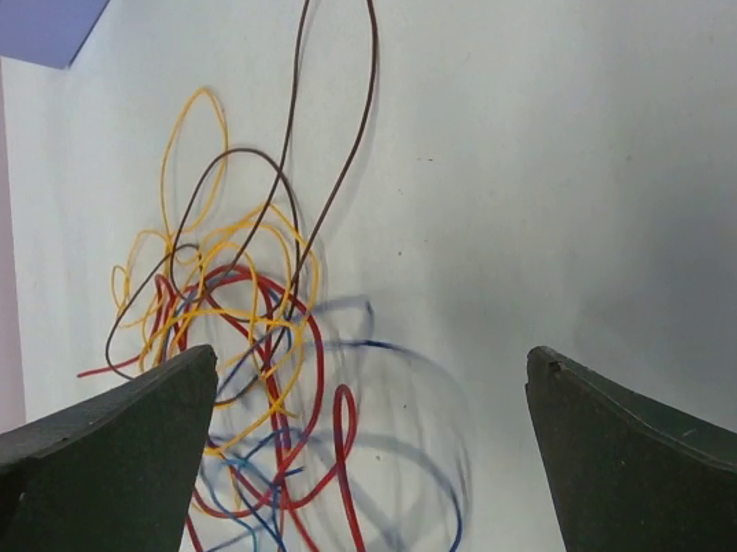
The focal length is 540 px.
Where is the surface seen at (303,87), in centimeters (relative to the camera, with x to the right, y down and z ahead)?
(-3.1, -9.1, 26.2)

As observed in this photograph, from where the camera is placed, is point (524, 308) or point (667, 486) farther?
point (524, 308)

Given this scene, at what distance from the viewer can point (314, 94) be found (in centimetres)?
25.6

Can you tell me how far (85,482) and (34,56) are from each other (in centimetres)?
56.4

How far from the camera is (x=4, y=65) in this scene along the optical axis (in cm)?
75.3

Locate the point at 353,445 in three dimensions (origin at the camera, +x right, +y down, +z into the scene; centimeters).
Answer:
(-0.7, 7.6, 23.7)

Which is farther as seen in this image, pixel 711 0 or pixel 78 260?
pixel 78 260

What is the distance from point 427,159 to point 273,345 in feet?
0.43

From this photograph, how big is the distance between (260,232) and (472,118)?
0.14 m

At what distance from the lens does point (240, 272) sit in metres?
0.30

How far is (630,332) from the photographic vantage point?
152 millimetres

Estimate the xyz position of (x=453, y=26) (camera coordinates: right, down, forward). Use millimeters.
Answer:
(31, -91, 198)

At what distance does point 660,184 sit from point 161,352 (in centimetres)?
33.7

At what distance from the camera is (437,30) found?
0.20 metres

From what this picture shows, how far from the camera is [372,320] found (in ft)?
0.75

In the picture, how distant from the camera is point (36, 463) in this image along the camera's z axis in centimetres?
7.1

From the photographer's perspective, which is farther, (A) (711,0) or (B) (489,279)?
(B) (489,279)

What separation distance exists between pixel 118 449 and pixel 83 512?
13 mm

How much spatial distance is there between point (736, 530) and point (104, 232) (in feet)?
1.62

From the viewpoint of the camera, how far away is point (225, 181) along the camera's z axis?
31.7 centimetres

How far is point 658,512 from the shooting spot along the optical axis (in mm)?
79

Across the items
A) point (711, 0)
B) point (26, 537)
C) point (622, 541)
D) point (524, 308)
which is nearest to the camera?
point (26, 537)

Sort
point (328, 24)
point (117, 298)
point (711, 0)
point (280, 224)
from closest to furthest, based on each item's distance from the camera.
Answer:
point (711, 0)
point (328, 24)
point (280, 224)
point (117, 298)
